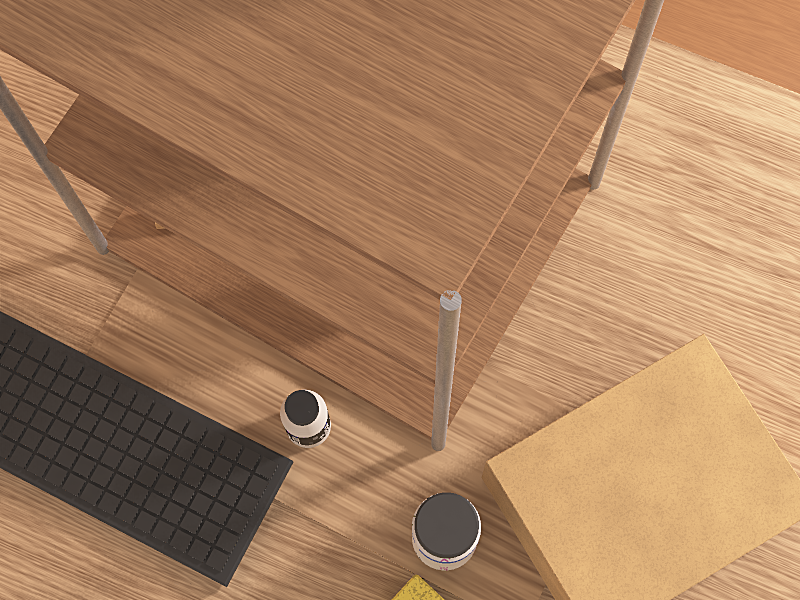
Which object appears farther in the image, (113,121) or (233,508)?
(233,508)

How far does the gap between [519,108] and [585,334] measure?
528 mm

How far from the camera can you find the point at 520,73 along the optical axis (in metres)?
0.984

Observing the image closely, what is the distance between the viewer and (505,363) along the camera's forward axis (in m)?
1.465

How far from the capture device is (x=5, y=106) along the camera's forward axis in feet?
3.714

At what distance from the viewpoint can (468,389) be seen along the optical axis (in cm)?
144.2

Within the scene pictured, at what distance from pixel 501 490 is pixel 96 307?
1.433ft

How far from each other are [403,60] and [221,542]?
1.920ft

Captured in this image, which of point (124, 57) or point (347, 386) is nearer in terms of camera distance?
point (124, 57)

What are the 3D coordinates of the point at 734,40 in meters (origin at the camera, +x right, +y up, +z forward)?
(0.487, 0.378, 2.233)

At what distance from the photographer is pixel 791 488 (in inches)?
52.47

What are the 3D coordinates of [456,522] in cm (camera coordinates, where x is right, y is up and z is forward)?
(4.9, -19.2, 132.0)

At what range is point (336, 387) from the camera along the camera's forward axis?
4.782 feet

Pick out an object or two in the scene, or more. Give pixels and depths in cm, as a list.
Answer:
- jar [445,531]: 131.8 cm

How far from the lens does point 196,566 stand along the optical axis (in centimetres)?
140.1

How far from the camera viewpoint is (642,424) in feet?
4.425

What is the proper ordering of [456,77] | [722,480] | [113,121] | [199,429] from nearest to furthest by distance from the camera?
[456,77] < [113,121] < [722,480] < [199,429]

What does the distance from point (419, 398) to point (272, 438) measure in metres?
0.144
